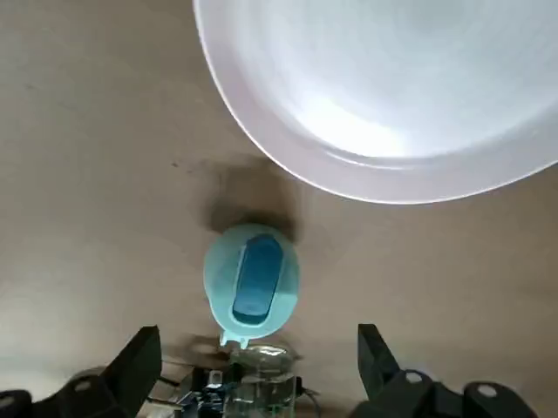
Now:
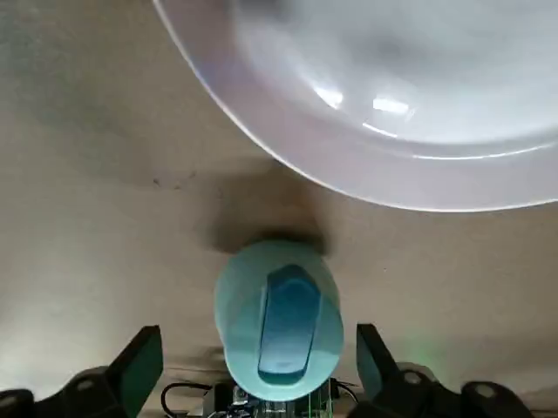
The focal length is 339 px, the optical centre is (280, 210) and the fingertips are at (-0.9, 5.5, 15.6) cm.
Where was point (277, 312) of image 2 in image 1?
[251, 265]
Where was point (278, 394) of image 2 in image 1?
[246, 332]
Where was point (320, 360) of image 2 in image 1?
[279, 308]
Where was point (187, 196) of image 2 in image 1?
[195, 179]
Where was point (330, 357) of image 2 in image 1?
[286, 307]
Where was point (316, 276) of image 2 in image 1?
[281, 245]
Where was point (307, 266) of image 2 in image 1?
[276, 237]
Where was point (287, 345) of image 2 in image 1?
[256, 290]
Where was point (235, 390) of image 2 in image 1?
[211, 375]
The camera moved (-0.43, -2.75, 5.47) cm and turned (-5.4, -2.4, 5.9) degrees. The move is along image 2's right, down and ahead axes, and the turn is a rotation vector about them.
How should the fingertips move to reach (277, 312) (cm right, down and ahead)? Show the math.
Same point in image 1: (251, 265)
Lens distortion: small
Corrected for the turn = (251, 265) rotated by (5.4, 2.4, -5.9) degrees = (270, 234)
Parallax in y = 234 - 312 = -78 px
Pixels from centre = 234 - 210 = 24 px
Depth = (focal length * move down - pixels from centre * move ahead) / parallax = (339 * (-2.75) - 24 * 5.47) / (-78) = (-932.25 - 131.28) / (-78) = -1063.53 / (-78) = 13.6 cm
Right of the camera = (x - centre x) * depth / focal length = (277 - 280) * 13.6 / 339 = -0.1 cm
Down from the camera = (y - centre y) * depth / focal length = (312 - 210) * 13.6 / 339 = 4.1 cm
From the fingertips = (right, down, depth) - fingertips = (-0.1, 4.1, 13.6) - (-0.9, 5.5, 15.6) = (0.8, -1.4, -2.0) cm
Is that point where the fingertips would close? maybe
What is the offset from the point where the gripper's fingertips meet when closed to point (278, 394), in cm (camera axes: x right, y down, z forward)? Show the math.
Same point in image 1: (246, 332)
Lens distortion: small
Corrected for the turn = (246, 332) rotated by (5.4, 2.4, -5.9) degrees = (272, 299)
Parallax in y = 299 - 394 = -95 px
Pixels from centre = 299 - 210 = 89 px
Depth = (focal length * move down - pixels from centre * move ahead) / parallax = (339 * (-2.75) - 89 * 5.47) / (-95) = (-932.25 - 486.83) / (-95) = -1419.08 / (-95) = 14.9 cm
Right of the camera = (x - centre x) * depth / focal length = (278 - 280) * 14.9 / 339 = -0.1 cm
Down from the camera = (y - centre y) * depth / focal length = (394 - 210) * 14.9 / 339 = 8.1 cm
From the fingertips = (right, down, depth) - fingertips = (-0.1, 8.1, 14.9) - (-0.9, 5.5, 15.6) = (0.8, 2.6, -0.7) cm
Is that point where the fingertips would close? no
